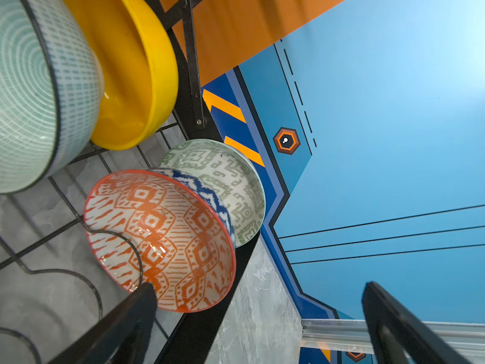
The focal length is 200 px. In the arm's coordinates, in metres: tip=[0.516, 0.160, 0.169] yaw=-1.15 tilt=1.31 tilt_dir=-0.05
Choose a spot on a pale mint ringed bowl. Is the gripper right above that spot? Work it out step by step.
Pale mint ringed bowl: pixel (38, 73)
Going straight down, the gripper lands at: (88, 303)
Error right in the picture ≈ -0.096 m
Error up in the picture ≈ 0.111 m
Picture right, in the arm's axes = (cos(yaw), sin(yaw)) = (cos(-1.15), sin(-1.15)) = (0.408, -0.913)
Picture up, in the arm's axes = (-sin(yaw), cos(yaw)) = (0.913, 0.408)
Move = error right · picture right + error up · picture up = -0.096 · (0.408, -0.913) + 0.111 · (0.913, 0.408) = (0.062, 0.133) m
Target = tip + move = (0.516, 0.160) + (0.062, 0.133) = (0.578, 0.293) m
Distance to move = √(0.062² + 0.133²) = 0.147 m
Lined up (within 0.02 m)? 0.147 ≥ 0.02, so no
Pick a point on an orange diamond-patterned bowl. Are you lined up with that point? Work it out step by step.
Orange diamond-patterned bowl: pixel (157, 205)
Going straight down, the gripper lands at: (88, 303)
Error right in the picture ≈ 0.009 m
Error up in the picture ≈ 0.072 m
Picture right, in the arm's axes = (cos(yaw), sin(yaw)) = (cos(-1.15), sin(-1.15)) = (0.408, -0.913)
Picture up, in the arm's axes = (-sin(yaw), cos(yaw)) = (0.913, 0.408)
Move = error right · picture right + error up · picture up = 0.009 · (0.408, -0.913) + 0.072 · (0.913, 0.408) = (0.069, 0.021) m
Target = tip + move = (0.516, 0.160) + (0.069, 0.021) = (0.585, 0.181) m
Distance to move = √(0.069² + 0.021²) = 0.072 m
Lined up (within 0.02 m)? 0.072 ≥ 0.02, so no
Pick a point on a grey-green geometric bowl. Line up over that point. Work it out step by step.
Grey-green geometric bowl: pixel (204, 158)
Going straight down, the gripper lands at: (88, 303)
Error right in the picture ≈ 0.040 m
Error up in the picture ≈ 0.136 m
Picture right, in the arm's axes = (cos(yaw), sin(yaw)) = (cos(-1.15), sin(-1.15)) = (0.408, -0.913)
Picture up, in the arm's axes = (-sin(yaw), cos(yaw)) = (0.913, 0.408)
Move = error right · picture right + error up · picture up = 0.040 · (0.408, -0.913) + 0.136 · (0.913, 0.408) = (0.140, 0.019) m
Target = tip + move = (0.516, 0.160) + (0.140, 0.019) = (0.656, 0.179) m
Distance to move = √(0.140² + 0.019²) = 0.141 m
Lined up before the move (within 0.02 m)? 0.141 ≥ 0.02, so no
